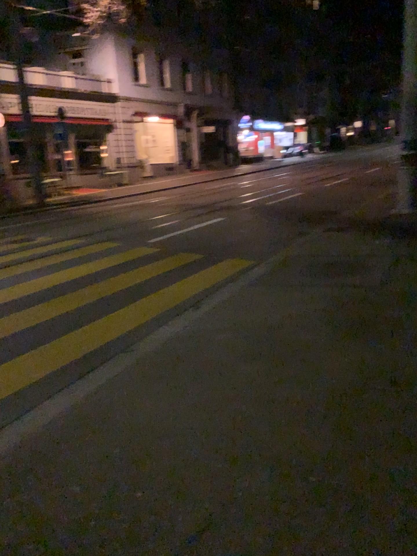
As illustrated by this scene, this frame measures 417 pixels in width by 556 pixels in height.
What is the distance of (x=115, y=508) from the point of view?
7.31 feet

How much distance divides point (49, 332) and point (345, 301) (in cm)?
312

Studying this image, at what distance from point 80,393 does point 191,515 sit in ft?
5.56

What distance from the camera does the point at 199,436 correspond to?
109 inches

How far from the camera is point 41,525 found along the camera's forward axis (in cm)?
214

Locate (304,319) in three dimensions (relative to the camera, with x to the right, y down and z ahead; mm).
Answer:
(951, 467, 4555)

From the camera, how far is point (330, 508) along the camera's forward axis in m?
2.10

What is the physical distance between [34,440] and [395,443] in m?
2.16

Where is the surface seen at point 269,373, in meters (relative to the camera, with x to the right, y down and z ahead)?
(0.47, 0.77, 3.51)

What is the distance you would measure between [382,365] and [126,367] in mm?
2064

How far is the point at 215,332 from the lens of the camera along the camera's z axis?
451cm

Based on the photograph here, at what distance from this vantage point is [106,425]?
3020 mm

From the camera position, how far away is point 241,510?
2123mm

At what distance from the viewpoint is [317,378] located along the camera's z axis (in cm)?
335

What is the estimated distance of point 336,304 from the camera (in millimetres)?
4883

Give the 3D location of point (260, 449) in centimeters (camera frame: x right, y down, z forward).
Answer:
(30, 99, 259)

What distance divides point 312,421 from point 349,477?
1.77 ft
